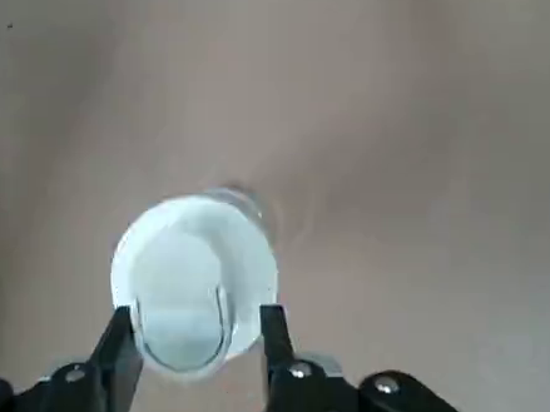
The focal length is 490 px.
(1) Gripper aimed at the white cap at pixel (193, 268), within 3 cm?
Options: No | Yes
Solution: Yes
